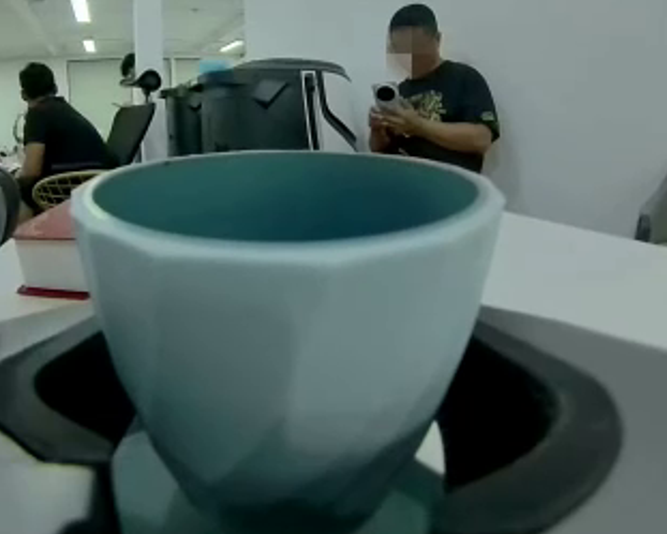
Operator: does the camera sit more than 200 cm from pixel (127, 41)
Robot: yes
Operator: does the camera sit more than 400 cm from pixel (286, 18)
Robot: no
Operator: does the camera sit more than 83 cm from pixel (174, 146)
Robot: yes
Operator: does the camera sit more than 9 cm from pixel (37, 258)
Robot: yes
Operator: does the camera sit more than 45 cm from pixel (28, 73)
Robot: yes
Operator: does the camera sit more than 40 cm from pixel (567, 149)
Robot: yes
